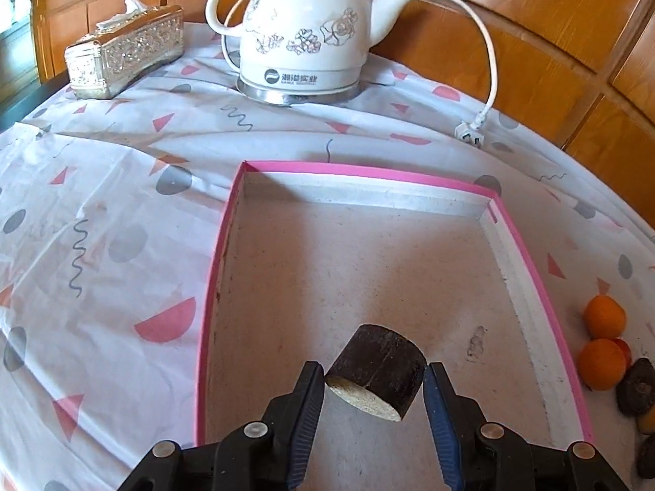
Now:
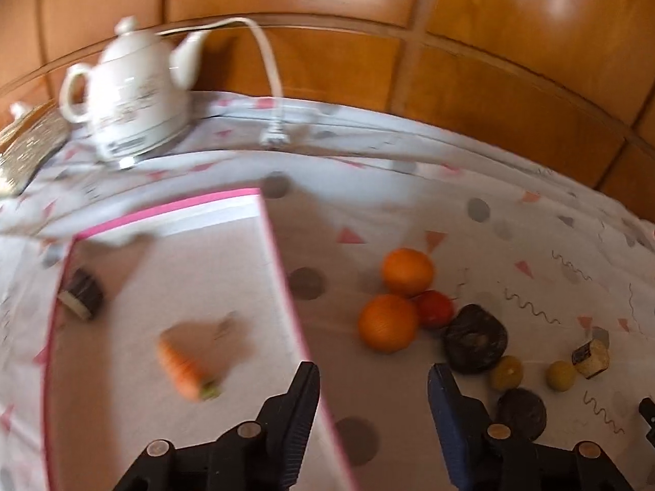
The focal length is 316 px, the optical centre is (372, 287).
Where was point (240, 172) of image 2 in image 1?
[454, 162]
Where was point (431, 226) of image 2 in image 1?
[599, 273]
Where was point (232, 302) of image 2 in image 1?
[477, 316]
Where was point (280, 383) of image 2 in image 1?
[528, 413]
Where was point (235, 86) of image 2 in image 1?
[410, 62]
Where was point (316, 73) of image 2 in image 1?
[500, 81]
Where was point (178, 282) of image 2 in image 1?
[405, 272]
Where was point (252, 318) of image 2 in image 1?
[498, 338]
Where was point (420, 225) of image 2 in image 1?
[593, 270]
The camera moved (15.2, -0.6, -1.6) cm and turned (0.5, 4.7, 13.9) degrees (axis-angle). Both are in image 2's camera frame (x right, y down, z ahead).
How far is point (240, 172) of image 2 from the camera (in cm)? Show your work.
Match in image 1: (454, 162)
Lens distortion: too large to triangulate
Depth by eye ≈ 27.2 cm
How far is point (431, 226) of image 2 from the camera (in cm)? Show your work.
Match in image 1: (599, 273)
Lens distortion: too large to triangulate
Depth by eye ≈ 31.1 cm
